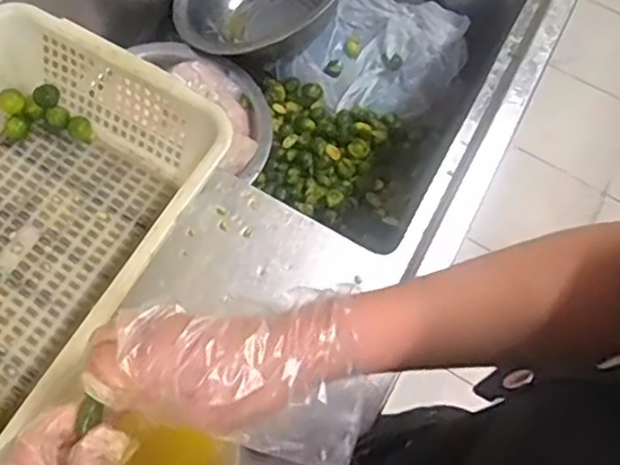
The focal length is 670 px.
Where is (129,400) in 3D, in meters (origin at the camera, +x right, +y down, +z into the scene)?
(-0.106, 0.098, 0.393)

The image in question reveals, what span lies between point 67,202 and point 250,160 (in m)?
0.387

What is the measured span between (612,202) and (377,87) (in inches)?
37.86

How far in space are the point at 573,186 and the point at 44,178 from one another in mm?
1466

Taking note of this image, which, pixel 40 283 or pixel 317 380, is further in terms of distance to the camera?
pixel 40 283

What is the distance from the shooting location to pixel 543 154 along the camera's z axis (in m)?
1.793

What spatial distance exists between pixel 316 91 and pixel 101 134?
1.625ft

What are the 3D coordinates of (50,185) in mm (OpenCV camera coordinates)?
(-248, -44, 614)

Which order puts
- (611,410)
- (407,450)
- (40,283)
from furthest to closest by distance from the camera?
1. (40,283)
2. (407,450)
3. (611,410)

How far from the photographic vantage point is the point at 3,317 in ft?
1.827

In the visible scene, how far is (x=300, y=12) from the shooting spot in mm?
1153

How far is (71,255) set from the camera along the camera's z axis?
590mm

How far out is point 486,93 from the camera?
0.759 meters

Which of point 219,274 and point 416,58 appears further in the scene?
point 416,58

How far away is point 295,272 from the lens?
61.6 cm

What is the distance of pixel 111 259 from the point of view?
1.951 feet

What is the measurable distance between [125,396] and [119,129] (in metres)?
0.318

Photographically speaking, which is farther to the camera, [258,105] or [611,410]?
[258,105]

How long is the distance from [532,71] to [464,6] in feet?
1.660

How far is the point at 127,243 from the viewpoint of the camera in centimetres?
60.3

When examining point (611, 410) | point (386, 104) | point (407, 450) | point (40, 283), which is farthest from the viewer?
point (386, 104)

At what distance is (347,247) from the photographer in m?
0.639

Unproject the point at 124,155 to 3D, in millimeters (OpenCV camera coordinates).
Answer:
(-181, -75, 637)
